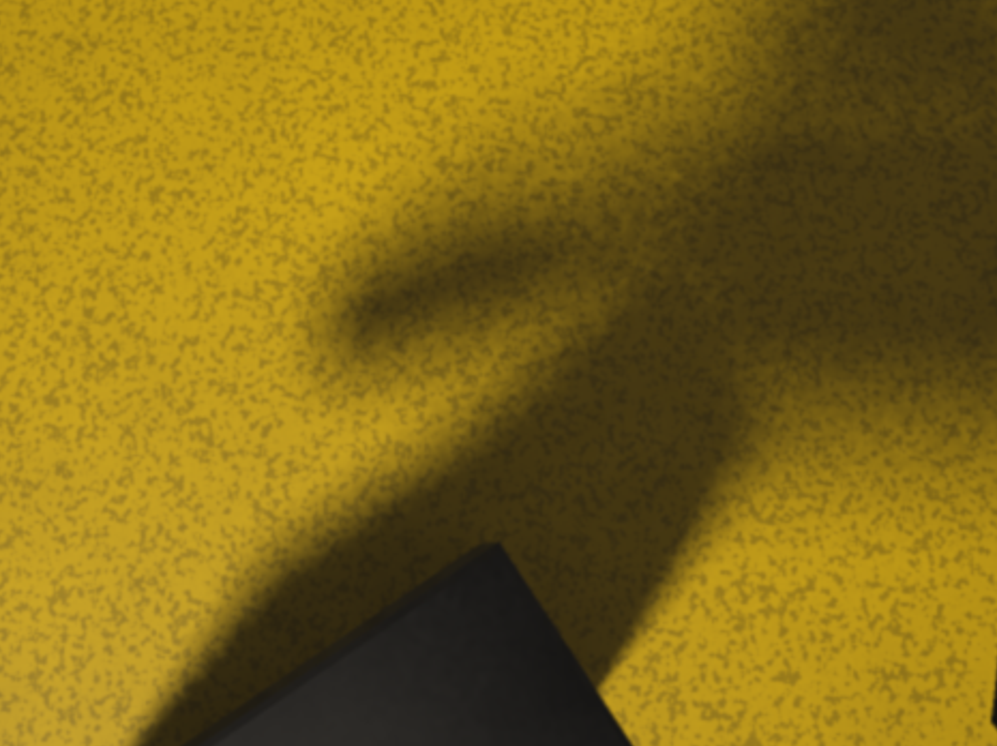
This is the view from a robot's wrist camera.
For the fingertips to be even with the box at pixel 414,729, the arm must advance 0.5 centimetres.
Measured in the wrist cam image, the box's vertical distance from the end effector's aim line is 1.1 centimetres down.
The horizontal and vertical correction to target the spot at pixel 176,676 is 4.0 centimetres to the left and 4.7 centimetres down.
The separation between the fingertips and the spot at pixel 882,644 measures 11.1 centimetres.
